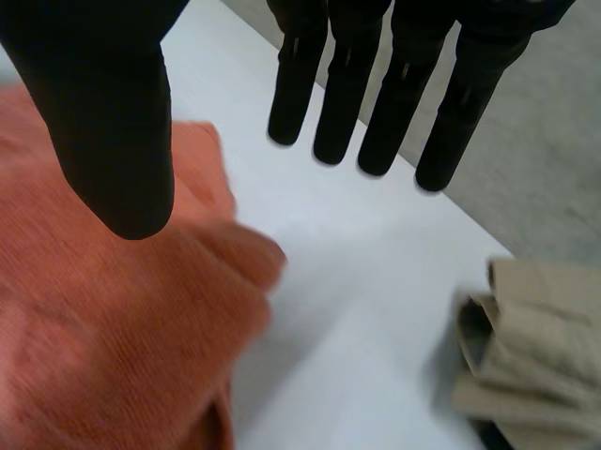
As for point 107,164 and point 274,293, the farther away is point 274,293.
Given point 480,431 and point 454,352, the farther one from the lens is point 454,352.
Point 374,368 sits 29.0cm from the camera.
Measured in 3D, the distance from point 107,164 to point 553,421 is 26.7cm.
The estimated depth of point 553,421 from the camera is 21.4cm.
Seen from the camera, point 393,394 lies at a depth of 28.3cm.
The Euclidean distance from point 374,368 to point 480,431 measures 10.4cm.
